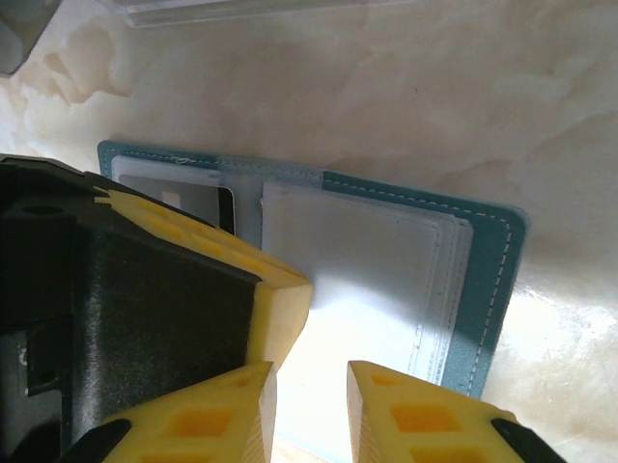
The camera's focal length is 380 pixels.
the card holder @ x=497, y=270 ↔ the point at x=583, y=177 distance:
33 mm.
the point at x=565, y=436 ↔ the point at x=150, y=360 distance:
128 mm.
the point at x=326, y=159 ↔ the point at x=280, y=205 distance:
24 mm.
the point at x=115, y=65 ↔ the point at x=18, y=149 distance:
80 mm.
